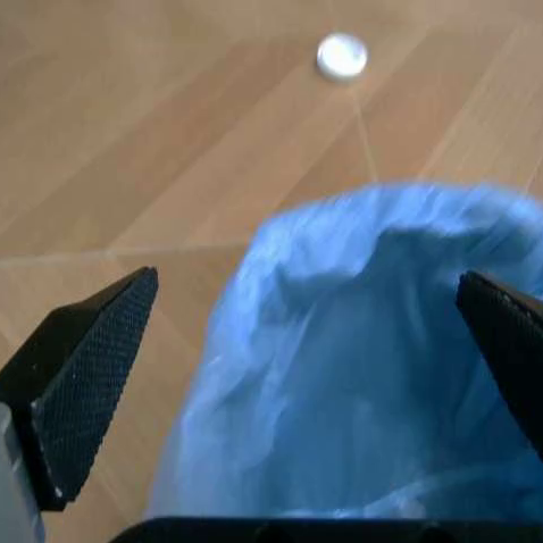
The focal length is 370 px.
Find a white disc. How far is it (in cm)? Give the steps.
Position in the image: (341, 55)
Edges: (317, 53), (367, 59)
Size in the image = sqrt((367 - 317)^2 + (59 - 53)^2) = 50 px
Real size ≈ 10.1 cm
Depth = focal length * real size / size in the image = 370 * 10.1 / 50 = 74.7 cm
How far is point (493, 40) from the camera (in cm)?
79.3
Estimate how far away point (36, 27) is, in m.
0.78
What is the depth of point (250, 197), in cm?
57.4
